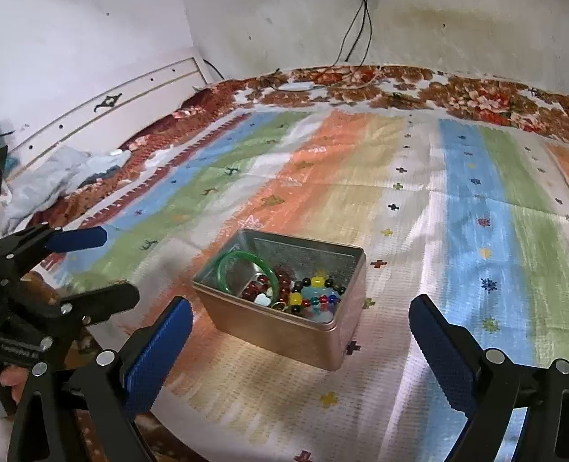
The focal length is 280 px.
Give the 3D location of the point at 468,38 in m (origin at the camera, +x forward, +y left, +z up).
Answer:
(0.694, -0.696, 0.752)

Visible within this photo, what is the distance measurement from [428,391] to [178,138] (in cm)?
93.5

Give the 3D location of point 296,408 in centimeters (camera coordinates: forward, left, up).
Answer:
(19.6, -0.7, -14.7)

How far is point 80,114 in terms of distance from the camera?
31.11 inches

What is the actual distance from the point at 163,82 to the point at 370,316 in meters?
1.33

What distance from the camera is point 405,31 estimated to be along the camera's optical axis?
0.81 meters

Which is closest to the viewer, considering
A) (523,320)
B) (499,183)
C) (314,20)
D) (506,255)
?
(523,320)

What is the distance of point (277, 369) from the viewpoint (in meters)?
0.23

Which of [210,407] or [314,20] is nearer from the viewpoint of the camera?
[210,407]

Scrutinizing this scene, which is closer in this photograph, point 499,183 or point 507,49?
point 499,183

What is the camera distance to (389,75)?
0.91 meters

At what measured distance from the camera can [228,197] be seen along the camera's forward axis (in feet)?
1.61

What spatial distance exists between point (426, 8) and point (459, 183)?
2.841ft

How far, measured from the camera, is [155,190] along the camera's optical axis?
0.58m

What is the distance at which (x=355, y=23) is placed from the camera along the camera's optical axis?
2.871ft

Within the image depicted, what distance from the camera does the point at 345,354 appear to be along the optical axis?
23.2 centimetres

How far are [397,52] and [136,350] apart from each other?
122.2 centimetres

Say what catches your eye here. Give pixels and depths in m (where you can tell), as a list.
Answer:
- tin (287, 335): 0.212 m
- green bangle (246, 270)
